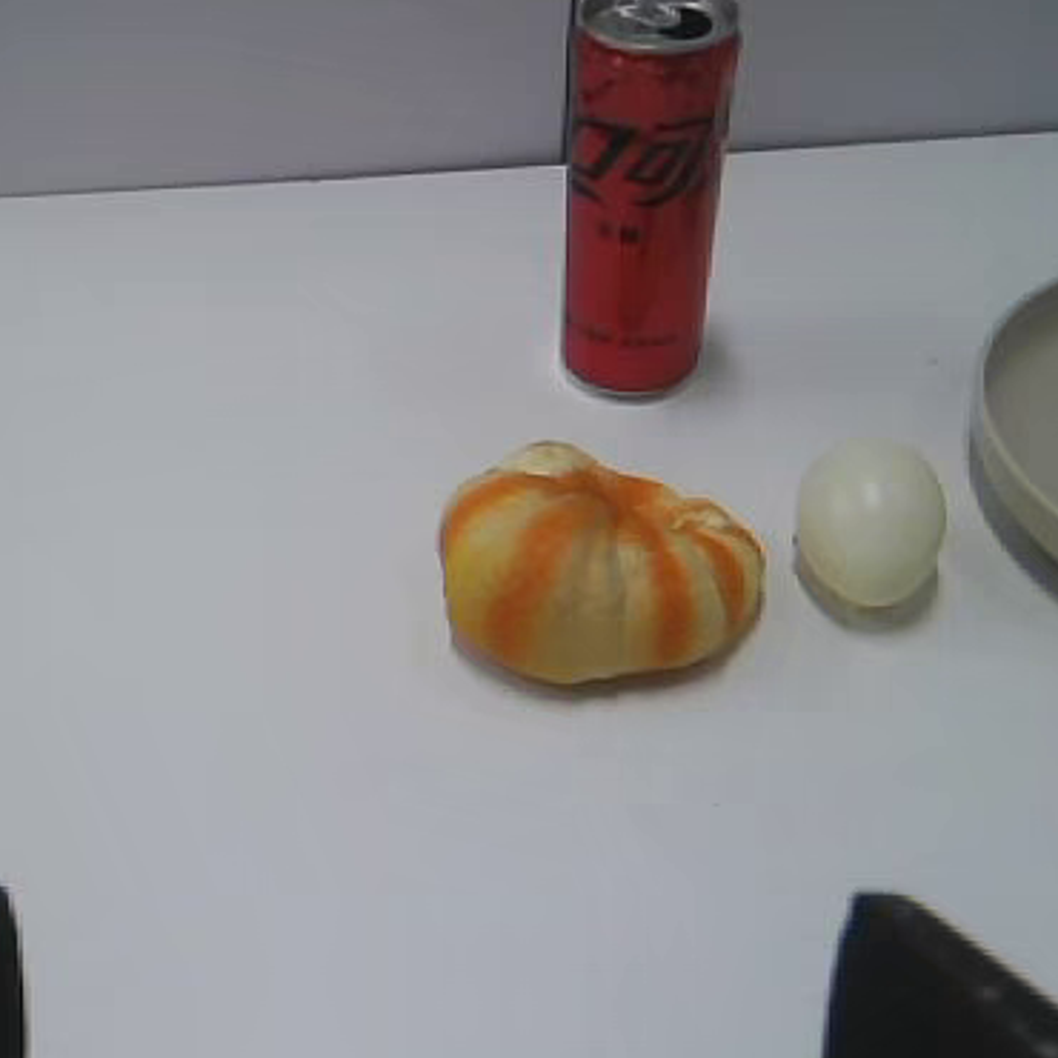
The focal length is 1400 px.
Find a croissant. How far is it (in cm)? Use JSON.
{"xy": [590, 573], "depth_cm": 40.6}
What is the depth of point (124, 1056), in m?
0.35
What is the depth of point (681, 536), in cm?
41.5
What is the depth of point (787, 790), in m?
0.39
